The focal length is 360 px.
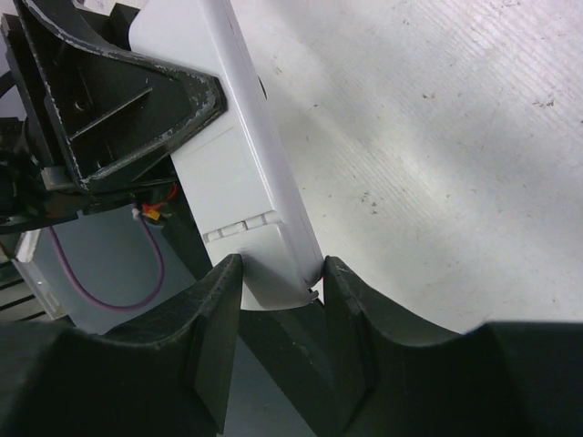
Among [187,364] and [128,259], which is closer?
[187,364]

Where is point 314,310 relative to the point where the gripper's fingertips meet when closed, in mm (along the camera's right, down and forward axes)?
(31, 85, 248)

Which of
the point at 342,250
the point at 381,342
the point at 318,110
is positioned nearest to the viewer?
the point at 381,342

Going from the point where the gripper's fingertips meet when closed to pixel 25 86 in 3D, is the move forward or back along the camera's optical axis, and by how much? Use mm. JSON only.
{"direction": "forward", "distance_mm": 20}

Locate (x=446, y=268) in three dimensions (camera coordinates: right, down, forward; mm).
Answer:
(137, 44, 312)

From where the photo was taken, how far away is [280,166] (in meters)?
0.14

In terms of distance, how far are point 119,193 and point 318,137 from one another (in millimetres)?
204

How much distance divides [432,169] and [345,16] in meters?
0.15

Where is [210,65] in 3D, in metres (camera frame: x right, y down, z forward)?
(-0.029, -0.056, 0.131)

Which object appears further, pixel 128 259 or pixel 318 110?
pixel 128 259

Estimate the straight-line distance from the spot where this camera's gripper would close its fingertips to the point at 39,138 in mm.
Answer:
132

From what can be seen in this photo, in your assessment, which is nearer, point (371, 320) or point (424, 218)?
point (371, 320)

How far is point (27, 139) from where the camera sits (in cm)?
20.7

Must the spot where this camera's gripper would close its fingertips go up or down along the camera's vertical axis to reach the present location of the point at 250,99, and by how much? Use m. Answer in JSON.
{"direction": "up", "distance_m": 0.062}

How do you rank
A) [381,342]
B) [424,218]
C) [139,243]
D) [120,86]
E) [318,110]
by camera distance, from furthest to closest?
1. [139,243]
2. [318,110]
3. [424,218]
4. [120,86]
5. [381,342]

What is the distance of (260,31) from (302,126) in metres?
0.10

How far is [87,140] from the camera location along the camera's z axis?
0.16 m

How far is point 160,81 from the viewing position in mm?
138

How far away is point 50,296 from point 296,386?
58.3 cm

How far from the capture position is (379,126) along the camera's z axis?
0.31 m

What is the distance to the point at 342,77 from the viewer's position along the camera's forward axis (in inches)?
12.47

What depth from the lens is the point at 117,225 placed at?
0.55 m

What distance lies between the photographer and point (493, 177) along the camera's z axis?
277 millimetres

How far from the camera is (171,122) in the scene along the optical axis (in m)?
0.14

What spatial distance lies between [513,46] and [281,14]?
197 millimetres

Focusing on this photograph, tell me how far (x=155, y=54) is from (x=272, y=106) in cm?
21.9

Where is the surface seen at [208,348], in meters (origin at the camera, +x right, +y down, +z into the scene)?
(-0.019, 0.030, 0.082)
